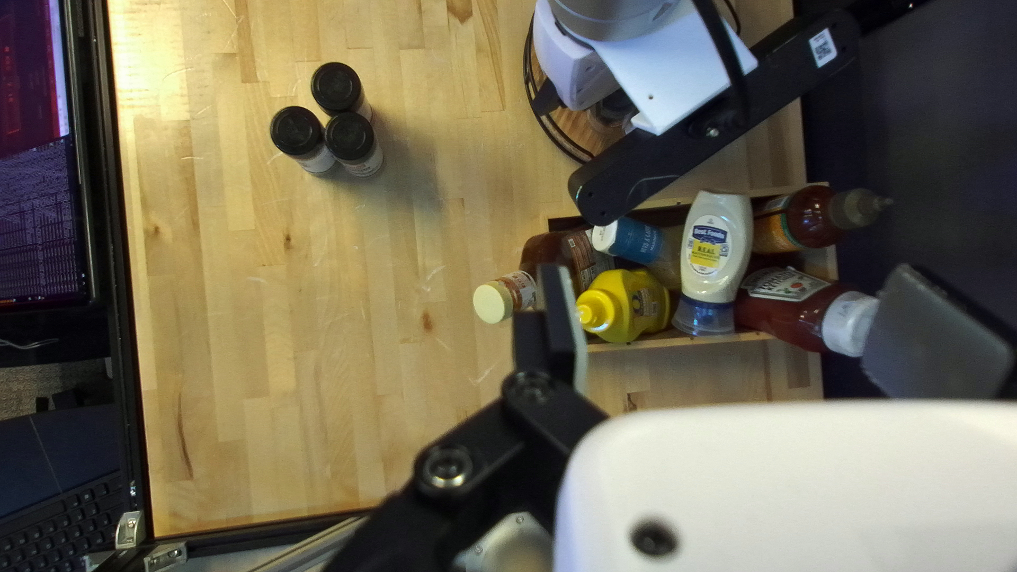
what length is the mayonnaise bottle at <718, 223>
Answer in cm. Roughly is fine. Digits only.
14

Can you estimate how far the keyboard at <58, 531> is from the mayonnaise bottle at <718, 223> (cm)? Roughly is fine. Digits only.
91

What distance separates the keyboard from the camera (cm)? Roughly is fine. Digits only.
75

